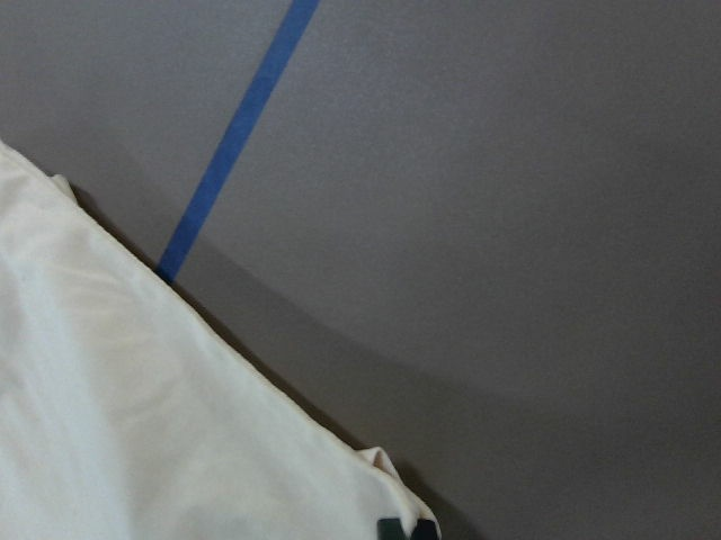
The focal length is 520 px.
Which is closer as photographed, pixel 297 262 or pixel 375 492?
pixel 375 492

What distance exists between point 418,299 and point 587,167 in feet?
0.22

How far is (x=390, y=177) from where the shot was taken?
182 millimetres

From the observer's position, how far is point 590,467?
16.0 cm

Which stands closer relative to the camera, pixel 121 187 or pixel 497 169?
pixel 497 169

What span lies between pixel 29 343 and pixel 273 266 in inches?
4.73

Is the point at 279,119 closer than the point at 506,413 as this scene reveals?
No

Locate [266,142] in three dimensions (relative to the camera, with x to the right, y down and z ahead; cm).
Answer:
(-3.6, -4.8, 19.8)

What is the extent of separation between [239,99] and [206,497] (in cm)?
15.2

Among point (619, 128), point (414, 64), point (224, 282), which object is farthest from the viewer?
point (224, 282)

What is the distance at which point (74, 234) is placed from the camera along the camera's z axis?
21.9cm

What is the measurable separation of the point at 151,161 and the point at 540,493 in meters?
0.19

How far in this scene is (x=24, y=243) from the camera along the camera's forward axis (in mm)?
222

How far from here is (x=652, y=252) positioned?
0.15 metres

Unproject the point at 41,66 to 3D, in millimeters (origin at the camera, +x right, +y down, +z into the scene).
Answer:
(-147, -92, 237)

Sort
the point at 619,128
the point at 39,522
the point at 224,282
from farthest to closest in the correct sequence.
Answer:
the point at 39,522 > the point at 224,282 > the point at 619,128

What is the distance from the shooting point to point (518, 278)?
16.8 centimetres

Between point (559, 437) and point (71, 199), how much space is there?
21.4 cm

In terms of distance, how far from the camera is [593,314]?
0.526ft

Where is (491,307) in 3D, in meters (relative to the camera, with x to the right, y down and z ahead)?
(0.042, 0.013, 0.170)

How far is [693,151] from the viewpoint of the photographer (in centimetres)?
15.2

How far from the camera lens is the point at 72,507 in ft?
0.71

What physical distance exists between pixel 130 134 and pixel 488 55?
148 mm
